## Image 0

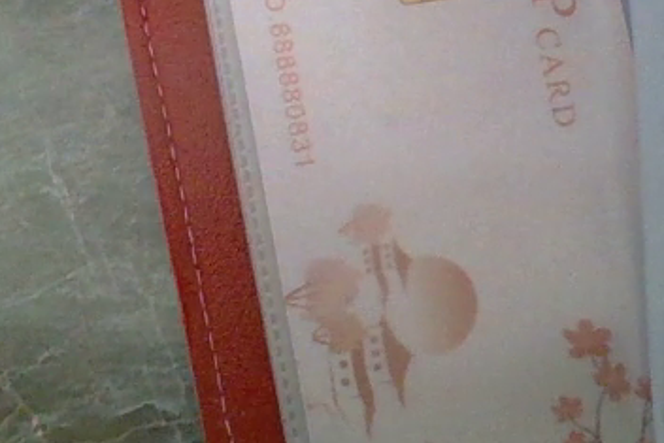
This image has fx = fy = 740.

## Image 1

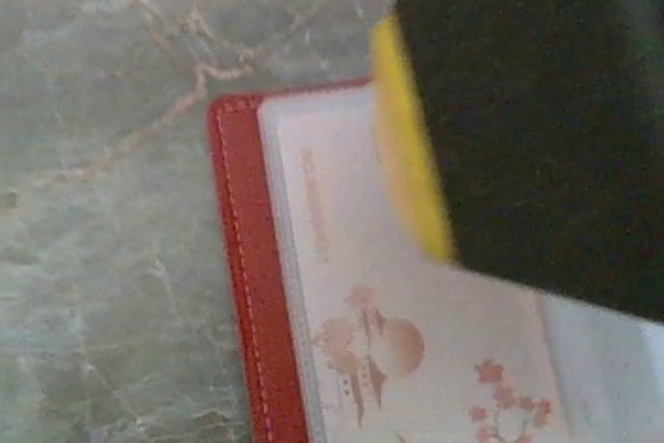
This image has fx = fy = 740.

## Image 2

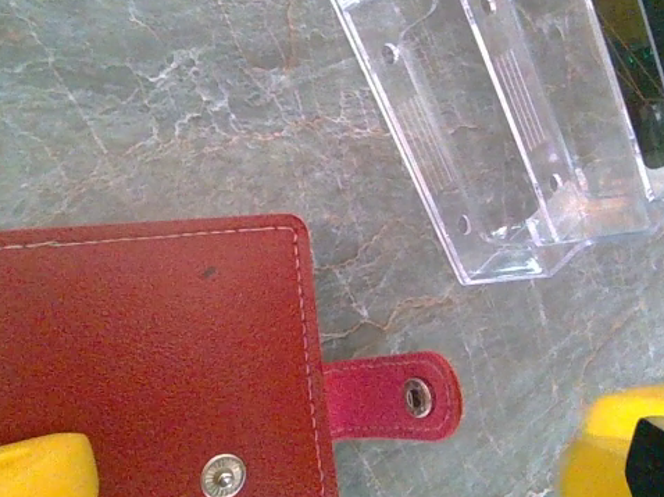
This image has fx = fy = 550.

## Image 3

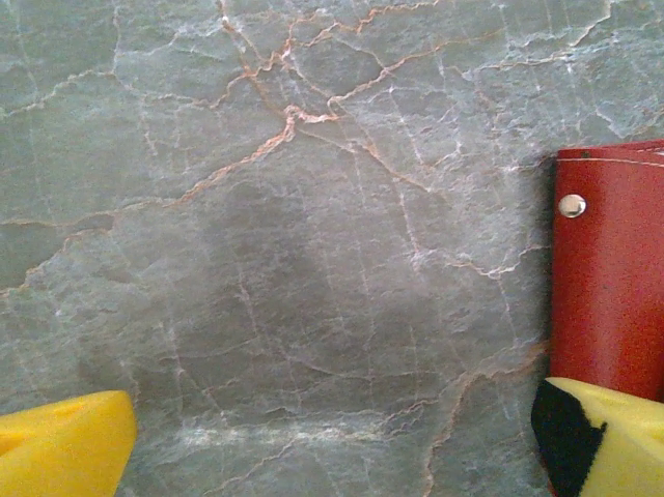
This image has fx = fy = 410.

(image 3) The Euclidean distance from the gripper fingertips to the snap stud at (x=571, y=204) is 85 mm.
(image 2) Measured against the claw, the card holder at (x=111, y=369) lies left.
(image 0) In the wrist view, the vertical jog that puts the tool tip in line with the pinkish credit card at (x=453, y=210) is 13 mm up.
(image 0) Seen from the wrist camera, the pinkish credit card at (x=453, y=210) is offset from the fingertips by 19 mm right.
